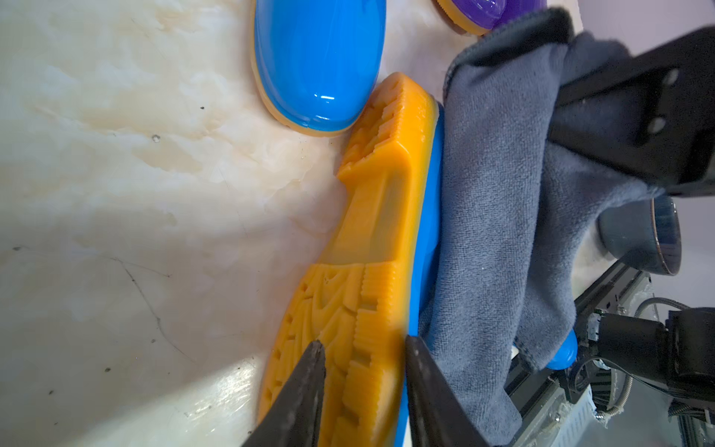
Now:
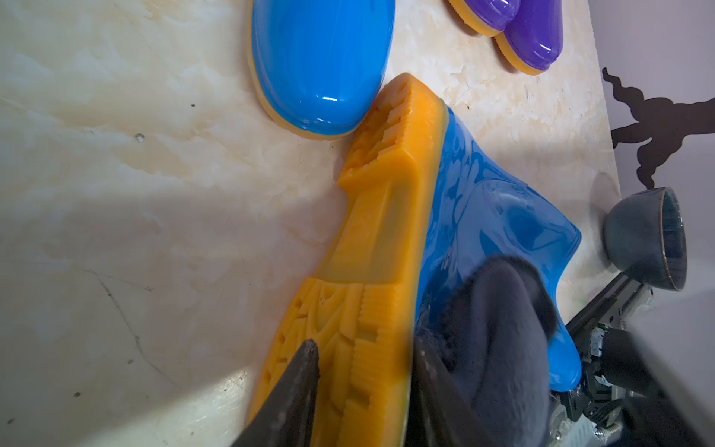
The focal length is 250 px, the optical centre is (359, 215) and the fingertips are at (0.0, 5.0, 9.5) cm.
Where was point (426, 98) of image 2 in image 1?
[417, 95]
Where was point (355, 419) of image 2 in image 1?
[358, 376]
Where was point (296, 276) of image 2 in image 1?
[301, 264]
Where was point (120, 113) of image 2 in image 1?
[138, 116]
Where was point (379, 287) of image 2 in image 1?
[378, 265]
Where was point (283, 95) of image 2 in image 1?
[285, 95]
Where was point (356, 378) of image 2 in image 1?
[358, 342]
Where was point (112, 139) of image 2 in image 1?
[132, 140]
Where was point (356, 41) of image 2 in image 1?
[350, 44]
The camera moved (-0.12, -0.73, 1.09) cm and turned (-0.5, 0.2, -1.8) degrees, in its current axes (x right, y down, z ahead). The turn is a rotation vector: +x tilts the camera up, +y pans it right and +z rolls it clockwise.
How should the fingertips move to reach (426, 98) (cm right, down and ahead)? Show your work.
In image 1: (417, 95)
Lens distortion: small
With the camera's turn undone = (417, 95) rotated by (0.5, -0.2, 1.8) degrees = (420, 94)
Parallax in x = 420 - 426 = -6 px, too small to triangulate
Depth: about 12.8 cm
Right of the camera: about 3.4 cm
Down from the camera: about -5.6 cm
From the fingertips = (right, down, depth) - fingertips = (3.4, -5.6, 12.8) - (0.0, 5.0, 9.5) = (3.4, -10.6, 3.3) cm
Would closing now pinch that exact spot? no
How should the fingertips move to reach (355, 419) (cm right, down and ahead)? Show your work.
In image 1: (358, 376)
Lens distortion: small
With the camera's turn undone = (358, 376) rotated by (0.5, -0.2, 1.8) degrees = (352, 373)
Parallax in y = 373 - 419 = -46 px
Pixels from centre = 373 - 215 = 158 px
Depth = (focal length * move down - pixels from centre * move ahead) / parallax = (250 * (-0.73) - 158 * 1.09) / (-46) = (-182.5 - 172.22) / (-46) = -354.72 / (-46) = 7.7 cm
Right of the camera: about -0.1 cm
Down from the camera: about 5.9 cm
From the fingertips = (right, down, depth) - fingertips = (-0.1, 5.9, 7.7) - (0.0, 5.0, 9.5) = (-0.1, 0.9, -1.8) cm
Would closing now pinch that exact spot? yes
